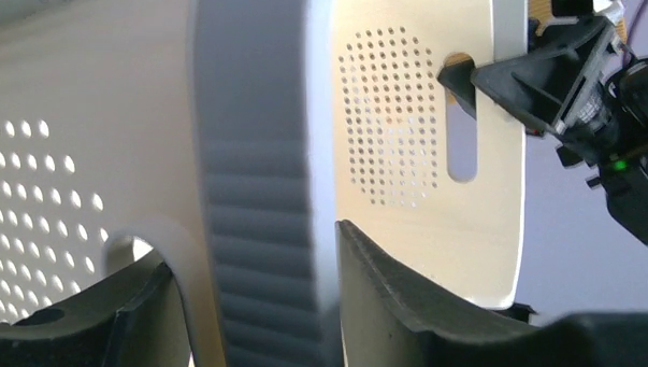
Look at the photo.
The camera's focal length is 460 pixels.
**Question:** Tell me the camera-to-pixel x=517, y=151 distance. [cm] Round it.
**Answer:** Around 40 cm.

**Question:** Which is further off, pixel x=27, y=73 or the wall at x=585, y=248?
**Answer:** Looks like the wall at x=585, y=248.

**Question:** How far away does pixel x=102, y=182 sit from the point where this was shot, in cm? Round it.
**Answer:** About 14 cm.

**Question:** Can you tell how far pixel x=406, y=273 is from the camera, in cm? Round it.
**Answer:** It's roughly 10 cm from the lens.

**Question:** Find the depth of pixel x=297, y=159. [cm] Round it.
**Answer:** I'd estimate 8 cm.

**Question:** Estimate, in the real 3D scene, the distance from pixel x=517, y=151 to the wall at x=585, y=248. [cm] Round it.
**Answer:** I'd say 54 cm.

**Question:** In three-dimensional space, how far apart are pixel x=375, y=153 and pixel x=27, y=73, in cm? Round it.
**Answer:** About 32 cm apart.

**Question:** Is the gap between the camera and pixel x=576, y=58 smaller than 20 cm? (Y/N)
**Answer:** N

